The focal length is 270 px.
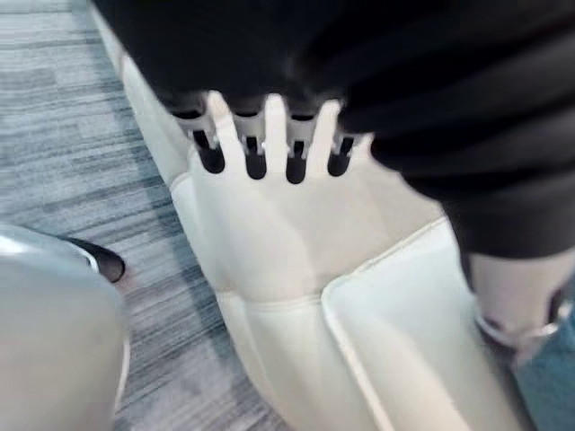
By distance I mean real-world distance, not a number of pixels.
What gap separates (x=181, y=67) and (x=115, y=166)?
0.511 m

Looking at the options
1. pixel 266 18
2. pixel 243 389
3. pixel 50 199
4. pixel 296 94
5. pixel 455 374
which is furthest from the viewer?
pixel 243 389

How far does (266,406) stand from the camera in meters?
0.553

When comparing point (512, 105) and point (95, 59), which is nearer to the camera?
point (512, 105)

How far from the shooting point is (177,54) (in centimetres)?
6.7

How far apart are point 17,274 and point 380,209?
0.988 ft

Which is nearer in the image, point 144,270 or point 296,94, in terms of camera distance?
point 296,94

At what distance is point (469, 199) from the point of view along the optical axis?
8.6cm

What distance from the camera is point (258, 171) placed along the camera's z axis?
15.9 cm

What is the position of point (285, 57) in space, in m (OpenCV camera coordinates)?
(-0.002, -0.041, 0.065)

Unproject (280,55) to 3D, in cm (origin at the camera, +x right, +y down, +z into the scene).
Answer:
(-0.3, -4.1, 6.5)

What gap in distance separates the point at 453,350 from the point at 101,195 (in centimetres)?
54.9

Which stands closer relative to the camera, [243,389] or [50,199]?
[50,199]

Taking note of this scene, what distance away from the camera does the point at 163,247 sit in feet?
1.661

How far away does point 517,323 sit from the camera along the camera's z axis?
121 mm

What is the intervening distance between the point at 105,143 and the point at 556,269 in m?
0.605

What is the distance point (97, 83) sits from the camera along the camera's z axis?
494 mm

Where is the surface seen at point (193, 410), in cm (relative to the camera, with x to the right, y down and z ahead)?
(-18.4, 34.4, 49.5)

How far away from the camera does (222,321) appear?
537 millimetres

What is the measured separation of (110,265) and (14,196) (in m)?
0.181

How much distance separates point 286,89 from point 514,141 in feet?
0.198

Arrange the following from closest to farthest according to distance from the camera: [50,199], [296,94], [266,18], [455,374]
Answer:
[266,18]
[296,94]
[455,374]
[50,199]

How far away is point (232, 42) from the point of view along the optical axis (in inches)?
2.49
